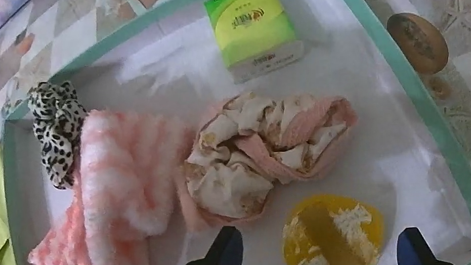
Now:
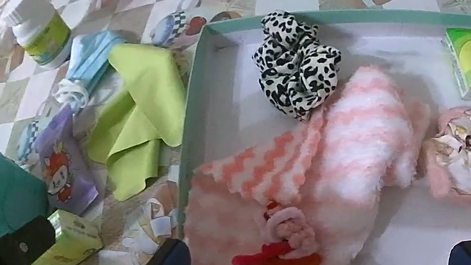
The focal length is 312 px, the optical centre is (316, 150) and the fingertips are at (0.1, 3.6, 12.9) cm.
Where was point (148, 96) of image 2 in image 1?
out of view
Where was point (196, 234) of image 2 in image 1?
out of view
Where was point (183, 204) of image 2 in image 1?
out of view
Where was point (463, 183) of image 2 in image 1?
[221, 210]
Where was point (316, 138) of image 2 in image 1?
[78, 207]
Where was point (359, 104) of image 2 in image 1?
[83, 165]
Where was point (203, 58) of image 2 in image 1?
[12, 150]
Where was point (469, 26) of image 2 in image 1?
out of view
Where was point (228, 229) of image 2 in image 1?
out of view
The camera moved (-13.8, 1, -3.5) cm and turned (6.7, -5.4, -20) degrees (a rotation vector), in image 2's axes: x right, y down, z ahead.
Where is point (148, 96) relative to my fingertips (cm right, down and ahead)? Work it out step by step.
Match in image 1: out of view, so can't triangulate
Depth ≈ 23.1 cm
Right of the camera ≈ -14.1 cm
Down from the camera ≈ -4.5 cm
Offset = (right, down, depth) - fingertips = (-14.1, -4.5, 23.1) - (0.1, 3.6, 12.9) = (-14.2, -8.1, 10.2) cm
Between the fingers? no
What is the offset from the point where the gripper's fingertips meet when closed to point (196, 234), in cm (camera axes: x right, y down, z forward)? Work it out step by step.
Match in image 1: out of view, so can't triangulate
Depth ≈ 17.4 cm
Right of the camera ≈ -7.3 cm
Down from the camera ≈ 5.1 cm
Offset = (right, down, depth) - fingertips = (-7.3, 5.1, 17.4) - (0.1, 3.6, 12.9) = (-7.4, 1.5, 4.5) cm
Between the fingers? no
